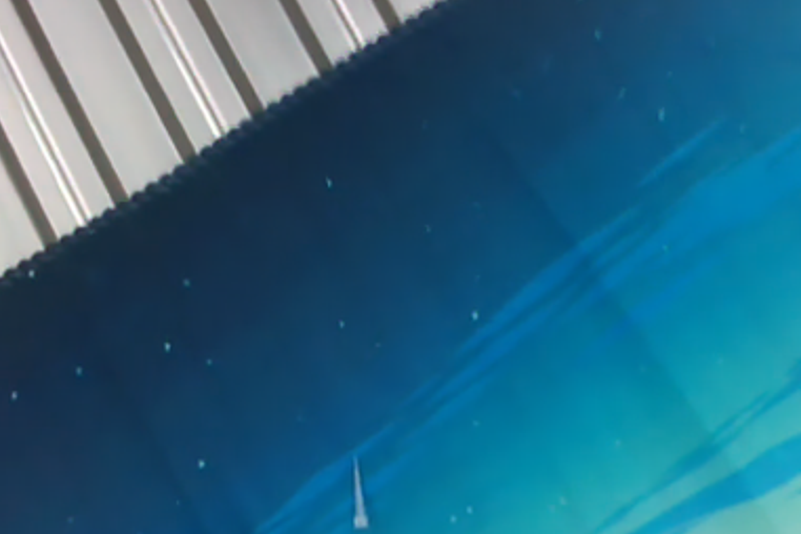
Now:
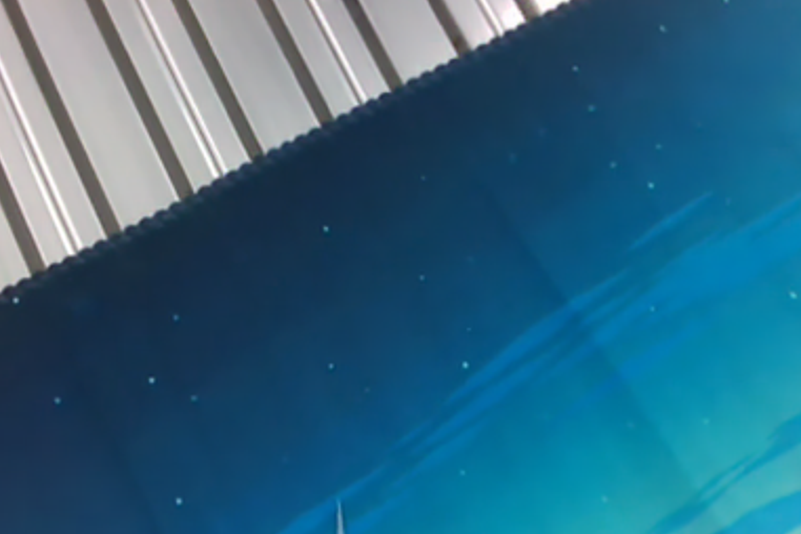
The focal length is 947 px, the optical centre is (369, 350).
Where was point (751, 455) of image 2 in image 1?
[768, 393]
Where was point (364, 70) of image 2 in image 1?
[362, 13]
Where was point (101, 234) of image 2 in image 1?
[109, 202]
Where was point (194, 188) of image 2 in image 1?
[196, 149]
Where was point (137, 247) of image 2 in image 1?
[144, 213]
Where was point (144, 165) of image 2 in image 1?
[146, 129]
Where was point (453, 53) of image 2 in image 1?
out of view
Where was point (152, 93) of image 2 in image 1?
[148, 53]
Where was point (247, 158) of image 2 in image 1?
[247, 115]
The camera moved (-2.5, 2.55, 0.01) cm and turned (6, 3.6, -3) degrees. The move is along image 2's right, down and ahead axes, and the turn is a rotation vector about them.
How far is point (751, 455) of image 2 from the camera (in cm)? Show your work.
In image 1: (768, 393)
Lens distortion: small
With the camera's turn undone = (768, 393) rotated by (-6, -3.6, 3) degrees = (698, 510)
Parallax in y = 510 - 455 = 55 px
Pixels from centre = 510 - 350 = 160 px
Depth = (focal length * move down - pixels from centre * move ahead) / parallax = (947 * 2.55 - 160 * 0.01) / 55 = (2414.85 - 1.6) / 55 = 2413.25 / 55 = 43.9 cm
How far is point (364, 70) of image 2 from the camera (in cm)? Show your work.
In image 1: (362, 13)
Lens distortion: small
With the camera's turn undone = (362, 13) rotated by (-6, -3.6, 3) degrees = (318, 119)
Parallax in y = 119 - 70 = 49 px
Pixels from centre = 119 - 350 = -231 px
Depth = (focal length * move down - pixels from centre * move ahead) / parallax = (947 * 2.55 - (-231) * 0.01) / 49 = (2414.85 - (-2.31)) / 49 = 2417.16 / 49 = 49.3 cm
